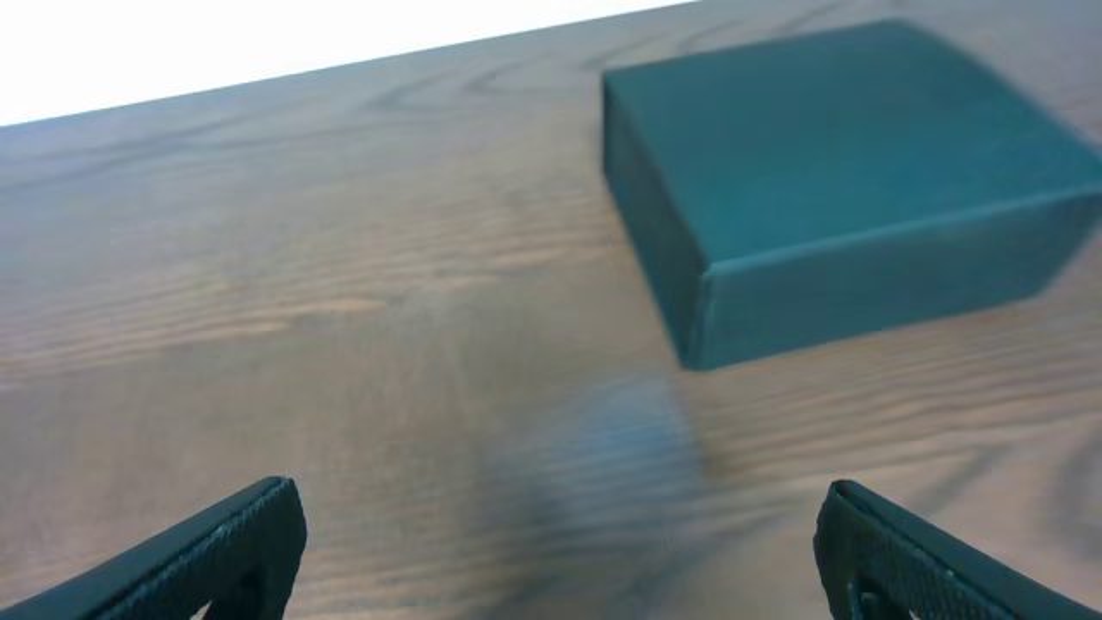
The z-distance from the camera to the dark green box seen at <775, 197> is 25.6 centimetres.
